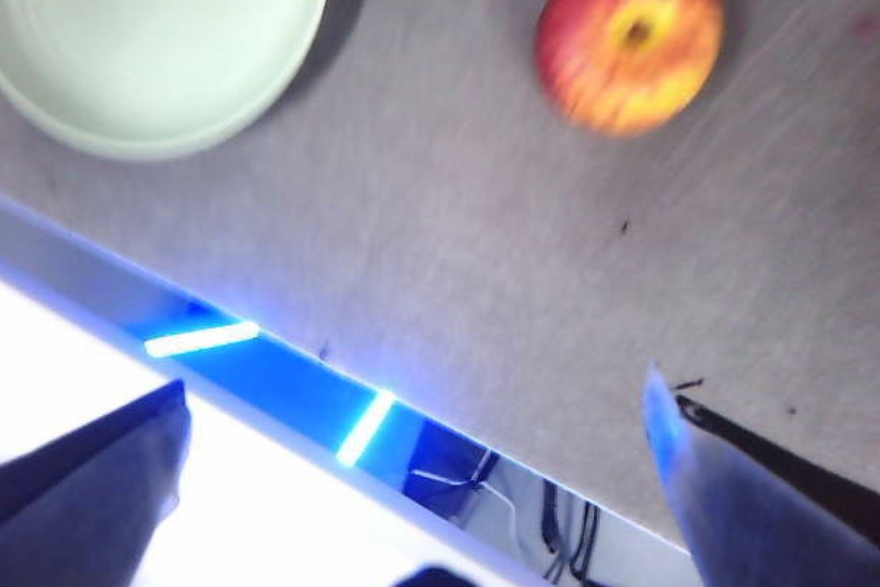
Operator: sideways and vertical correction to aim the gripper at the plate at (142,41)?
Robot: Slide 14.3 centimeters left and 6.0 centimeters up.
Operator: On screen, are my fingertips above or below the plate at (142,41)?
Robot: In the picture, the fingertips are below the plate at (142,41).
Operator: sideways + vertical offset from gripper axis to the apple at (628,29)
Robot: Shift 7.7 centimeters right and 6.8 centimeters up.
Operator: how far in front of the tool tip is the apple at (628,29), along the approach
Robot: Something like 15.1 centimeters.
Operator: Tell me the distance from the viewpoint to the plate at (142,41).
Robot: Depth: 33.7 centimeters.
